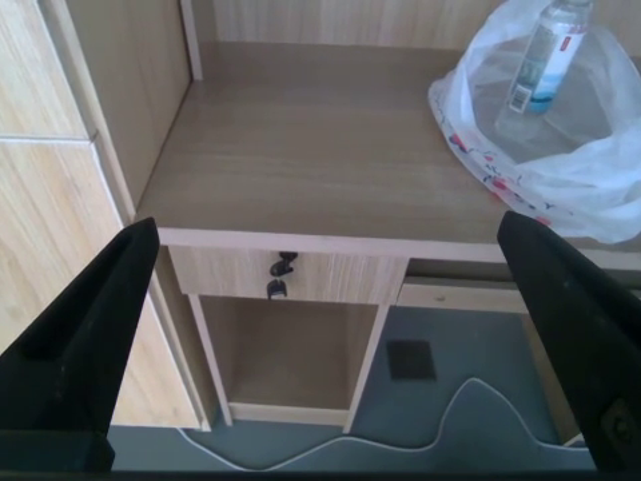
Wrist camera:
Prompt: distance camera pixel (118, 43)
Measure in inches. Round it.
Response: Its depth is about 17 inches.

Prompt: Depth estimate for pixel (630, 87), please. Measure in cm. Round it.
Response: The depth is 56 centimeters.

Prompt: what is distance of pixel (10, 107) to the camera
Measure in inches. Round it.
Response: Approximately 14 inches.

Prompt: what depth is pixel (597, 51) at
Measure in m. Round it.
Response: About 0.61 meters from the camera.

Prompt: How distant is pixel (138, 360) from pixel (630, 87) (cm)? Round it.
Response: About 79 centimeters apart.

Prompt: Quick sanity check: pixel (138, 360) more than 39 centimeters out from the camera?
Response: yes

